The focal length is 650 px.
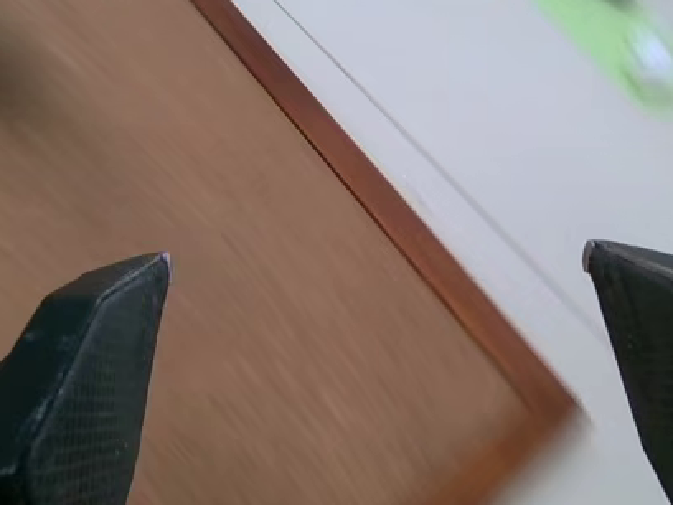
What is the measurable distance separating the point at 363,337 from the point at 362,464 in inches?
1.68

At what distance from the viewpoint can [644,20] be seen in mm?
469

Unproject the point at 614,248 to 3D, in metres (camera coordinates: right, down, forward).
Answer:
(0.041, -0.001, 0.097)

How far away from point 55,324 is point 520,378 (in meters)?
0.19

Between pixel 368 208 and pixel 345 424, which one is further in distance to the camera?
pixel 368 208

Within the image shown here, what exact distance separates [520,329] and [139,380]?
0.20m

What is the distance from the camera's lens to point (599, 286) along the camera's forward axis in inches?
3.97

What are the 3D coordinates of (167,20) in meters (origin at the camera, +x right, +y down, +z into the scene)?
(-0.075, -0.103, 0.279)

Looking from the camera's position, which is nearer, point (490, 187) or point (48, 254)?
point (48, 254)

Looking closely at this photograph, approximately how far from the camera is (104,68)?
25.1 cm

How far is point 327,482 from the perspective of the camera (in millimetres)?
194

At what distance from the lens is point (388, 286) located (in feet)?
0.79

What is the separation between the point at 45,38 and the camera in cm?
25.0

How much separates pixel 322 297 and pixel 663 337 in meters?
0.15

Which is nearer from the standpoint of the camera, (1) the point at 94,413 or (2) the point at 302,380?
(1) the point at 94,413

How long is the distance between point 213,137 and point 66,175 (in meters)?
0.06

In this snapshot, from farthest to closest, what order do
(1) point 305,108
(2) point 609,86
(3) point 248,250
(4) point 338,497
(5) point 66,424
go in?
1. (2) point 609,86
2. (1) point 305,108
3. (3) point 248,250
4. (4) point 338,497
5. (5) point 66,424

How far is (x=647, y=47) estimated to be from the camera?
1.400 ft

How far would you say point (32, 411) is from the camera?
62 millimetres

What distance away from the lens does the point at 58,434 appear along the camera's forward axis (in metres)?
0.06

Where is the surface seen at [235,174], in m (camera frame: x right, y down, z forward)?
(-0.038, -0.030, 0.244)

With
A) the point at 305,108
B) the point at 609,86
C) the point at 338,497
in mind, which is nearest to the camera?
the point at 338,497

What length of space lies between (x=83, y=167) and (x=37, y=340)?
0.550 ft
